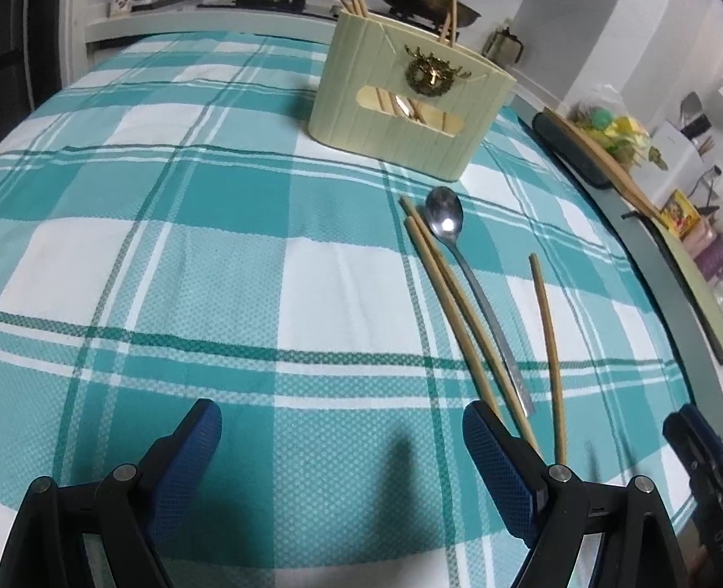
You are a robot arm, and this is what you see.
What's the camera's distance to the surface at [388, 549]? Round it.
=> 0.11 m
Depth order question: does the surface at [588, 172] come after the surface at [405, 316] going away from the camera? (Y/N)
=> Y
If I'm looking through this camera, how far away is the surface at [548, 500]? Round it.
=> 0.06 m
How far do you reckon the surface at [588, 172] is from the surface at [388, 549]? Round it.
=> 0.62 m
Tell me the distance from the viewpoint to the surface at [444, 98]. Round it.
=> 0.24 m
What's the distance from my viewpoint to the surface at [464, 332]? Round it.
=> 0.19 m
